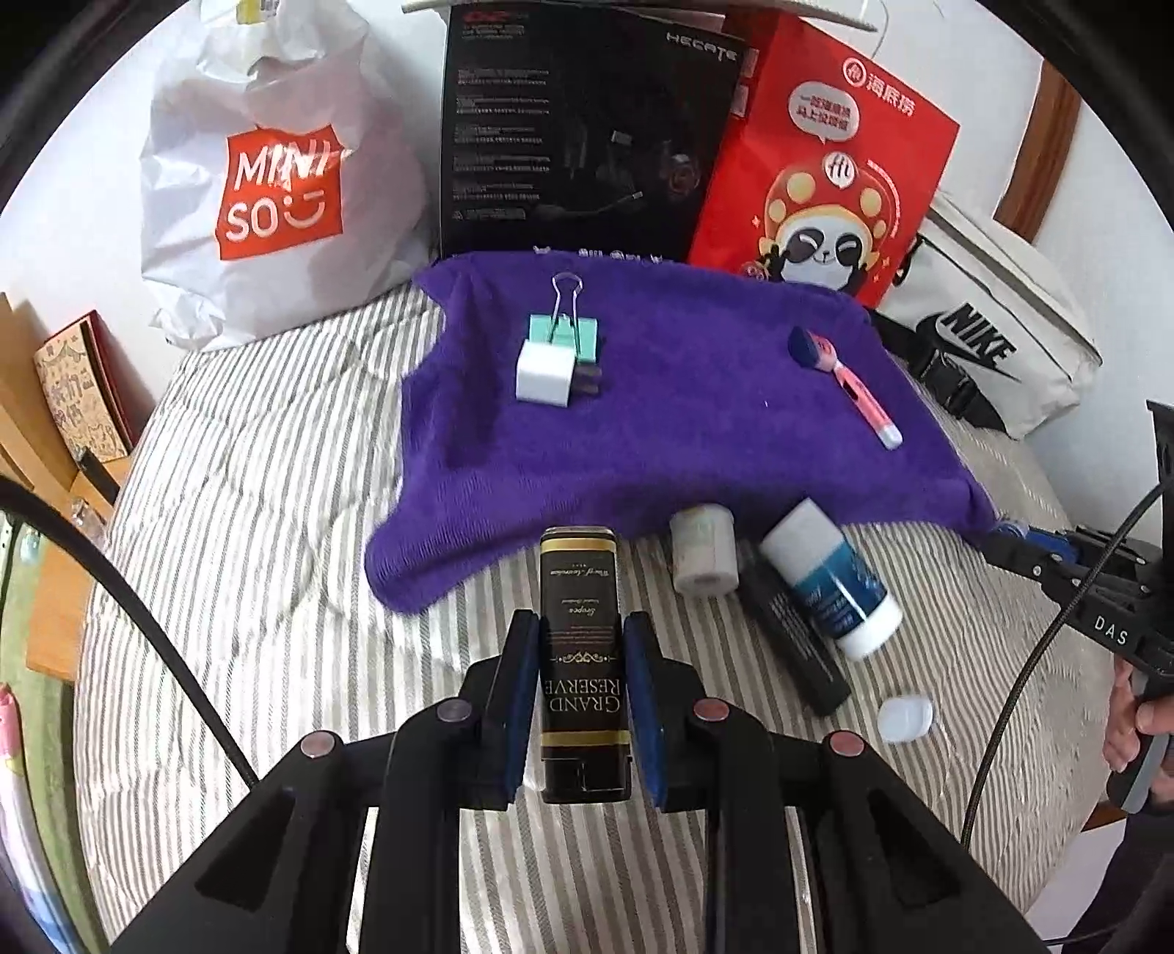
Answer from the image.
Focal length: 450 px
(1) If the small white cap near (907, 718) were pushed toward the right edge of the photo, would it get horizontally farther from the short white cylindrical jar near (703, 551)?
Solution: yes
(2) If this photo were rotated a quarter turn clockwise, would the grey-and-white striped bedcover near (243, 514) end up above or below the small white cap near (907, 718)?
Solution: above
